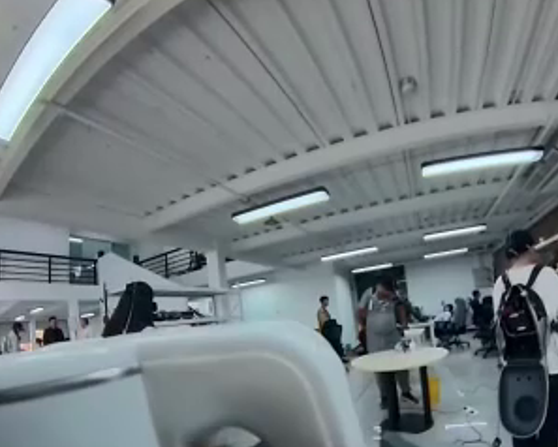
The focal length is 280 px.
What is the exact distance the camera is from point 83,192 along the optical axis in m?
3.019

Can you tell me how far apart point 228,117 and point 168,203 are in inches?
69.21

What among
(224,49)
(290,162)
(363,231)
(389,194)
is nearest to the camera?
(224,49)

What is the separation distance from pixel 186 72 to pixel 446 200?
378.2cm

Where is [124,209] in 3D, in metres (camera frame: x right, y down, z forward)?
(-1.985, -0.240, 3.624)

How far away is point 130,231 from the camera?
3732 millimetres

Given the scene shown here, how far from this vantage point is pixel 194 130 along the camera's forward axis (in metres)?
2.445

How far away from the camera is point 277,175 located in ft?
9.882

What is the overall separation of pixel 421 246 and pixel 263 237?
288.2 centimetres

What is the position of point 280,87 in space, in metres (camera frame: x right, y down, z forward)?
(-0.006, -0.987, 2.066)

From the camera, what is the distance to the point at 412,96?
2163 mm

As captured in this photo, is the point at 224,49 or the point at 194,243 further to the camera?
the point at 194,243

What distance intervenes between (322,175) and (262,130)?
1.114 meters

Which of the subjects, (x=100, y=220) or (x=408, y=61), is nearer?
(x=408, y=61)

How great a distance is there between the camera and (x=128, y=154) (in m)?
2.589

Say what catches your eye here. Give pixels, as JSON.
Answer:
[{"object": "white handle", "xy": [290, 429]}]

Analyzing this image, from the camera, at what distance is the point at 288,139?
2721 mm

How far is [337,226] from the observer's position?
4.585 metres
